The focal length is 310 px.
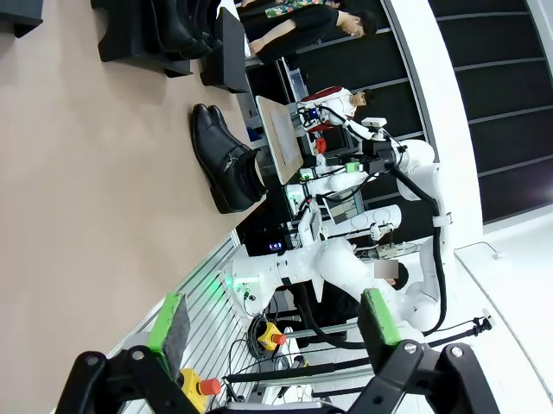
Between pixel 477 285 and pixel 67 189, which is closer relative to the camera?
pixel 67 189

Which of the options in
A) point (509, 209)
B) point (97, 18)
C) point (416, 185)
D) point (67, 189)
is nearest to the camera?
point (67, 189)

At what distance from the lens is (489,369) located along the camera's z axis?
1877 millimetres

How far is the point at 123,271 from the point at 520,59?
16.677ft

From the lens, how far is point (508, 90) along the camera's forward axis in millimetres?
3322

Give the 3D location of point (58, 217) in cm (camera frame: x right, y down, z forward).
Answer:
(-25.1, 0.7, 30.0)

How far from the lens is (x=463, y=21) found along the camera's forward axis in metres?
3.21

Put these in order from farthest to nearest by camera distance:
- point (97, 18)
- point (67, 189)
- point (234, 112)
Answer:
point (234, 112) > point (97, 18) > point (67, 189)

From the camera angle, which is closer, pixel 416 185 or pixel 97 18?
pixel 97 18

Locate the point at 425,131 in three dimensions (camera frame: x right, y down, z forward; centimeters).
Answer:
(213.9, -115.0, 403.8)

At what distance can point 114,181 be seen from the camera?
0.41 metres

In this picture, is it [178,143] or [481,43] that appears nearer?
[178,143]

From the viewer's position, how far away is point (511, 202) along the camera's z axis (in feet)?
12.46

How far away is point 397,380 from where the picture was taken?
0.09 metres

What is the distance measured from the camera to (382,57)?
3995 millimetres

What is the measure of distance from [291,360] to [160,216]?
87.3 cm

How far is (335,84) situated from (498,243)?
3.31 m

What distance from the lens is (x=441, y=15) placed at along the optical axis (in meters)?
3.29

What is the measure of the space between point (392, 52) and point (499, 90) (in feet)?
5.50

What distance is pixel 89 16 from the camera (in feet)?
1.26

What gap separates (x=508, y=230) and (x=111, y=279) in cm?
507.4

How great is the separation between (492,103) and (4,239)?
16.054ft

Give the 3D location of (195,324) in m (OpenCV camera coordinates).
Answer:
(-0.204, 0.288, 0.745)
